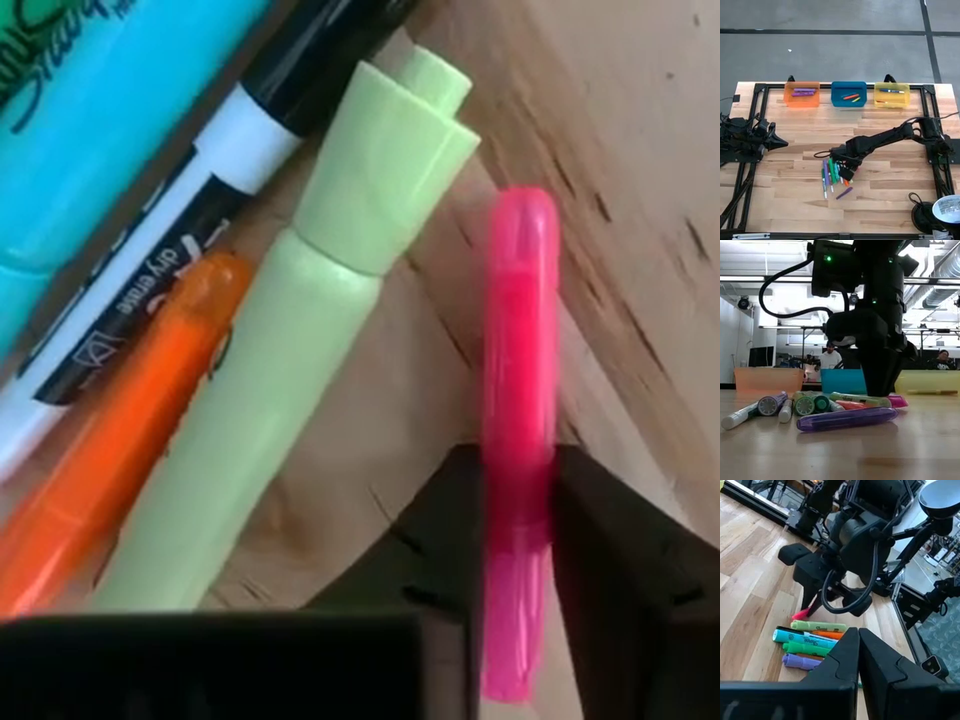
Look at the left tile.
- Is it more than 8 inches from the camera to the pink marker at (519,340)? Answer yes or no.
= No
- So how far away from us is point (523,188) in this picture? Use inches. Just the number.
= 3.1
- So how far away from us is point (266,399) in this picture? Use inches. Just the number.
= 3.4
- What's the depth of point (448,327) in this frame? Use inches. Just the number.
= 3.5
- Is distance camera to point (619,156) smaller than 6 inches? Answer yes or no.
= Yes
